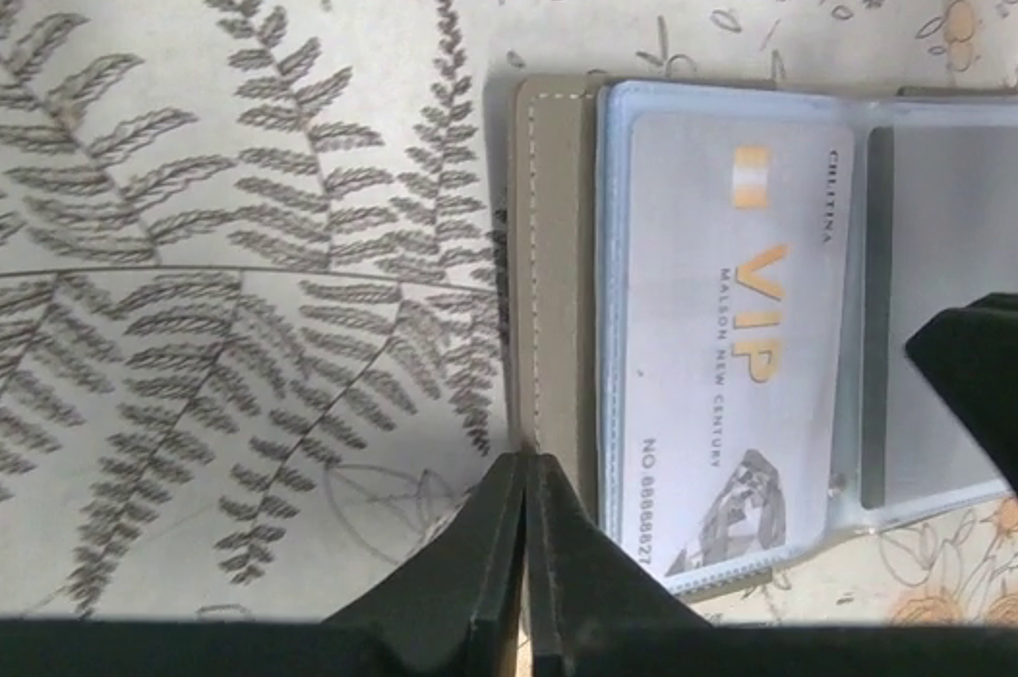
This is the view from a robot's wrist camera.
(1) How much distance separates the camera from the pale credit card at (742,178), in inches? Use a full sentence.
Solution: Seen from the camera, the pale credit card at (742,178) lies at a depth of 6.3 inches.
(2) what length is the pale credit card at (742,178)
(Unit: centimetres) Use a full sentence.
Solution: From one end to the other, the pale credit card at (742,178) is roughly 9.3 centimetres.
